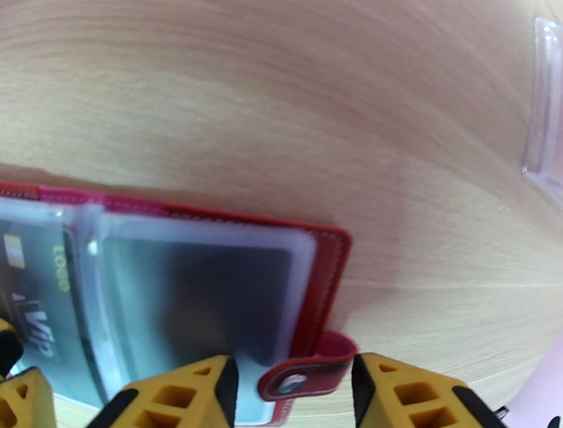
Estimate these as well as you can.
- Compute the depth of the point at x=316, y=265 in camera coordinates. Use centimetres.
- Its depth is about 9.5 centimetres.
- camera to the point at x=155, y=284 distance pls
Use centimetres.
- 8.1 centimetres or so.
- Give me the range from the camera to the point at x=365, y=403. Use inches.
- Approximately 2.9 inches.
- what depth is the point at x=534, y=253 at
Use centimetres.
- Around 14.4 centimetres.
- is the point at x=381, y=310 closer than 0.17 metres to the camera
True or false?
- true
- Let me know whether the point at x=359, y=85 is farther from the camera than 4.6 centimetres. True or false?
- true
